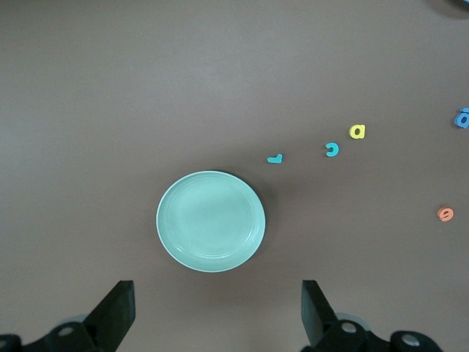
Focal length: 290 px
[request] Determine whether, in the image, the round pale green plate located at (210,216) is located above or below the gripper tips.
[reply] above
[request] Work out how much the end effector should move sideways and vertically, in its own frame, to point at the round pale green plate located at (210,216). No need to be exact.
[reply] 4 cm to the left / 4 cm down
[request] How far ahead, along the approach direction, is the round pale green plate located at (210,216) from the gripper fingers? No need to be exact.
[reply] 37 cm
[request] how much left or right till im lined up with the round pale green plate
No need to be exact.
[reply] 4 cm to the left
